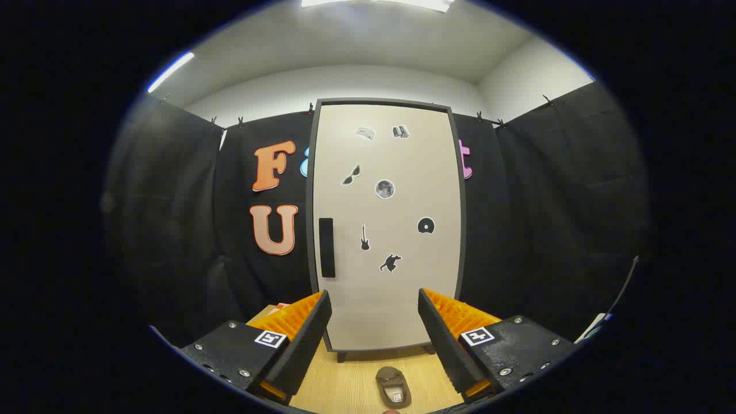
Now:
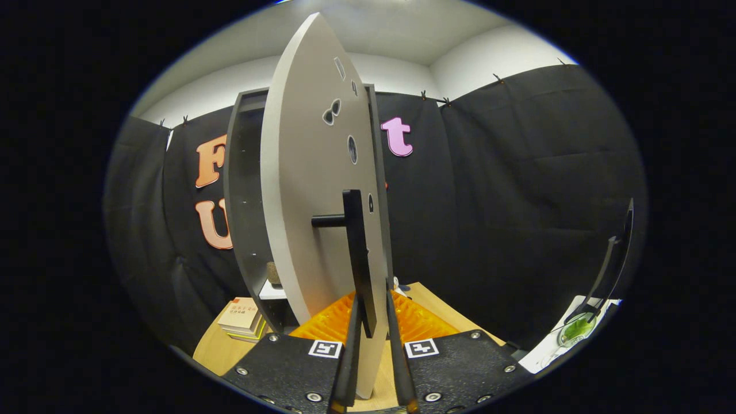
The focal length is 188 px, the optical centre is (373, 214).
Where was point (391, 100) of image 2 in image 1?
hidden
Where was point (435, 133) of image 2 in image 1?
[492, 156]
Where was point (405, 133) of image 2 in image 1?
[465, 156]
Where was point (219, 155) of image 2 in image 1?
[280, 162]
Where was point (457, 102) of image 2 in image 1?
[511, 124]
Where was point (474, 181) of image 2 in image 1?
[526, 205]
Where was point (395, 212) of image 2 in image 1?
hidden
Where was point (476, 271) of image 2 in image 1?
[519, 294]
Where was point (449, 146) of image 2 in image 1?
[505, 170]
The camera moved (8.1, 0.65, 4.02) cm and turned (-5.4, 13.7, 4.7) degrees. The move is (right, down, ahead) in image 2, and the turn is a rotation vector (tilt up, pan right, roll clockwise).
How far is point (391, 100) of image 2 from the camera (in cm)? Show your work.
In image 1: hidden, so can't triangulate
Depth by eye ≈ 91.6 cm
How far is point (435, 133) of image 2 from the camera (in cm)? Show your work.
In image 1: (492, 156)
Lens distortion: too large to triangulate
Depth by eye ≈ 98.9 cm
